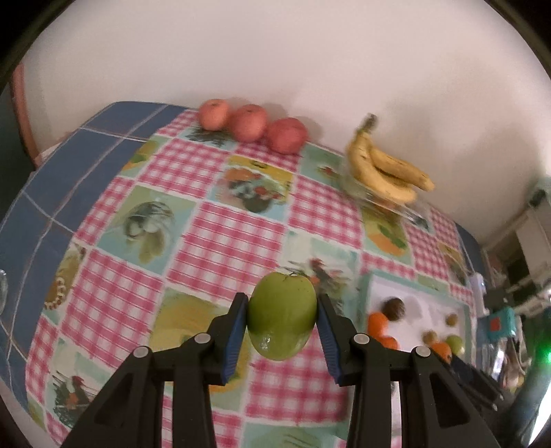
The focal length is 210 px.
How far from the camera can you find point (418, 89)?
0.884 feet

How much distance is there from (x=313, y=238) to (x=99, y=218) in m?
0.31

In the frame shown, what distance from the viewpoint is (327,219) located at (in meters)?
0.32

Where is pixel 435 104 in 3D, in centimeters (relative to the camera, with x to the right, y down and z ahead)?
(32.8, -28.9, 27.9)

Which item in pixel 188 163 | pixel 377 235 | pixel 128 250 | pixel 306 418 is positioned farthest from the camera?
pixel 377 235

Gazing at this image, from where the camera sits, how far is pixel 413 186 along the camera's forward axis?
0.45 m

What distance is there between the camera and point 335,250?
29.4 cm

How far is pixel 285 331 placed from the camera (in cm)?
9.6

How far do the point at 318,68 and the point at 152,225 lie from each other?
1.316 ft

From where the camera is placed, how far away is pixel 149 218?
0.797 feet

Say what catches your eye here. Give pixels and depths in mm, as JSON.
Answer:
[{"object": "green apple", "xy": [282, 315], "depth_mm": 96}]

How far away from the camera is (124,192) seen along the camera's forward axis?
0.818 ft

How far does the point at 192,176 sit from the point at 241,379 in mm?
281

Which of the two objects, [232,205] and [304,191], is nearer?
[232,205]

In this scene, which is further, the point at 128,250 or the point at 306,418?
the point at 128,250

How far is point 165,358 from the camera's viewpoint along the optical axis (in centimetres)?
6.1

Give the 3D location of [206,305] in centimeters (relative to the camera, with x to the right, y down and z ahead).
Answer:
(-7.8, 6.9, 21.4)

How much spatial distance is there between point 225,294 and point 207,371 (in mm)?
174
